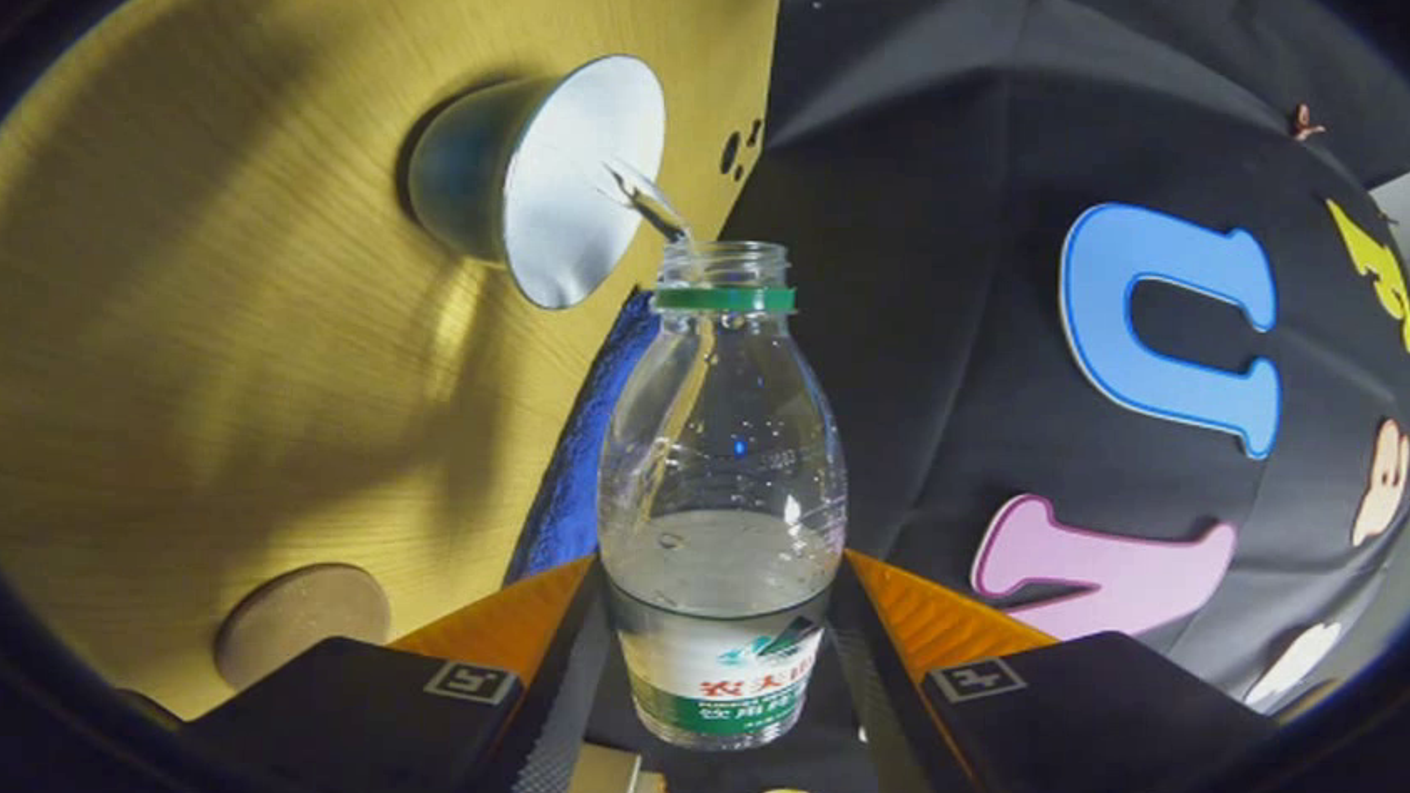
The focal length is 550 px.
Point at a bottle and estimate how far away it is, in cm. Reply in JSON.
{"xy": [721, 459], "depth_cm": 11.3}
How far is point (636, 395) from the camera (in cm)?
12.2
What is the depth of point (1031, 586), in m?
0.459
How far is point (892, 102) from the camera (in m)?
0.599
